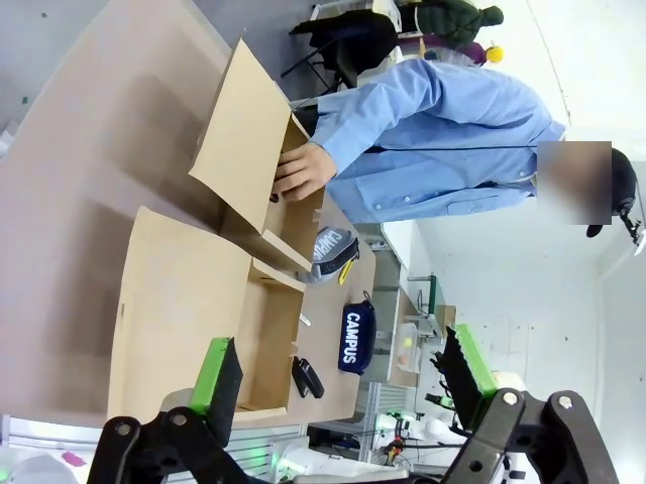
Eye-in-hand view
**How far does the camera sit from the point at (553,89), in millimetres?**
roughly 2167 mm

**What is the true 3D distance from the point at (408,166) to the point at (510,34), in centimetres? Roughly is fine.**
roughly 206 cm

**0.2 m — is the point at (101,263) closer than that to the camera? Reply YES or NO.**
NO

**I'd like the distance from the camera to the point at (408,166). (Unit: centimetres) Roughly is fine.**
roughly 89 cm

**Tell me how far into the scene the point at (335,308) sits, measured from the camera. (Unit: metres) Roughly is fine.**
roughly 1.03 m

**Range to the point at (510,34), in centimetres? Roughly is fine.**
roughly 203 cm

